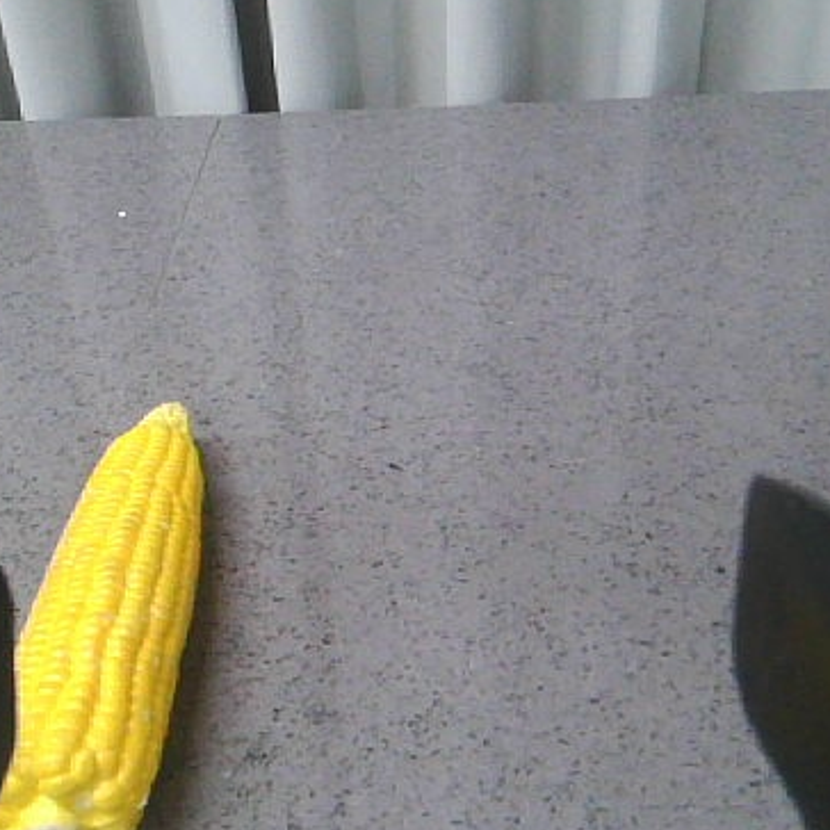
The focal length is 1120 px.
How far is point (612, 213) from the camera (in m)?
0.607
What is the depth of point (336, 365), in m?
0.503
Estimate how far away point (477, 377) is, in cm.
49.0
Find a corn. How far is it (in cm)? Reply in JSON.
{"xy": [112, 632], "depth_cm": 31.9}
